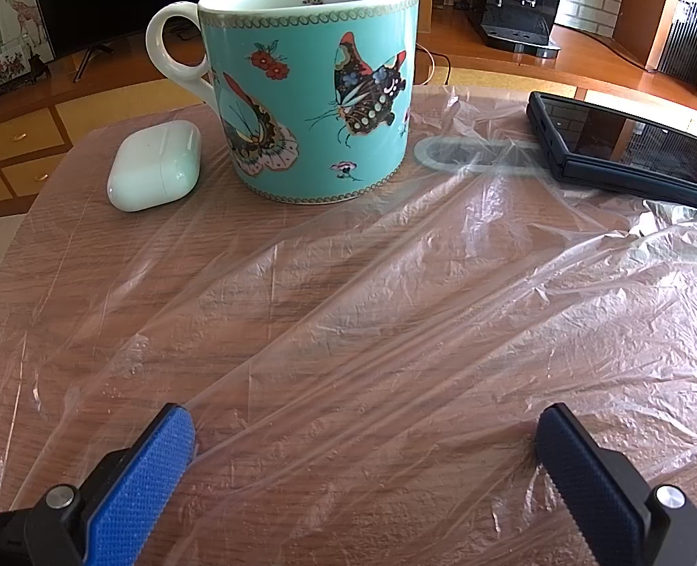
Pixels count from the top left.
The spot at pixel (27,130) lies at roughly 1084 mm from the camera.
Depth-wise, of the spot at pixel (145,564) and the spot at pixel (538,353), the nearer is the spot at pixel (145,564).
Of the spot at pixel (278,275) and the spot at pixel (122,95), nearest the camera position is the spot at pixel (278,275).
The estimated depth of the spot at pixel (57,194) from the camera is 182 mm.
